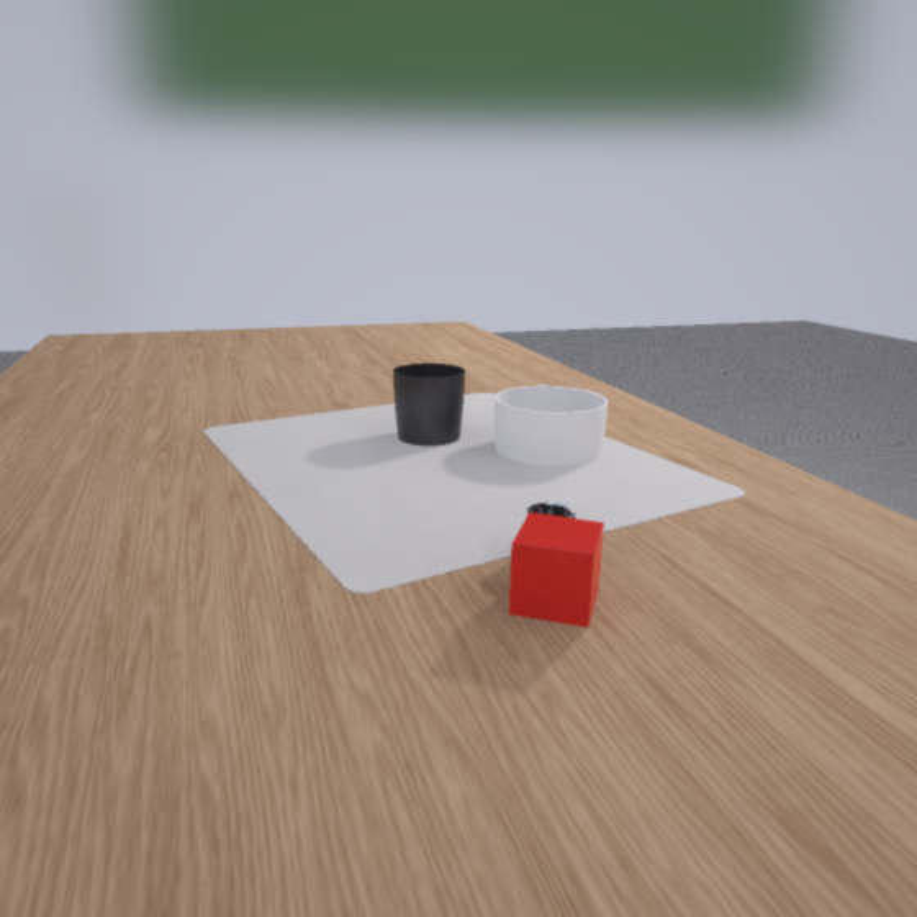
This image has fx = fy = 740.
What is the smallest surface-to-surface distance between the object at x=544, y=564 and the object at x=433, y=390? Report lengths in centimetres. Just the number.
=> 30.0
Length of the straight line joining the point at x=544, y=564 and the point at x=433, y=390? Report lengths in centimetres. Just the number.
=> 35.4
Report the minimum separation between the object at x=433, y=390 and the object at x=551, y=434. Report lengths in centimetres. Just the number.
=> 3.6
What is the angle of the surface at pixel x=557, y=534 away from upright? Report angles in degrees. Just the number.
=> 90
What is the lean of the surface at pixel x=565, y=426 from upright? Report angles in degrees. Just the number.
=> 1
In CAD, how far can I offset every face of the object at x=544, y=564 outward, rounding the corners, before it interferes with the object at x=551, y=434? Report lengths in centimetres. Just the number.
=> 23.6
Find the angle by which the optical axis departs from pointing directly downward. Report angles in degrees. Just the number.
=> 71
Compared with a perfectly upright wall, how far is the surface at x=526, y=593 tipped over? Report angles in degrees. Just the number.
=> 0
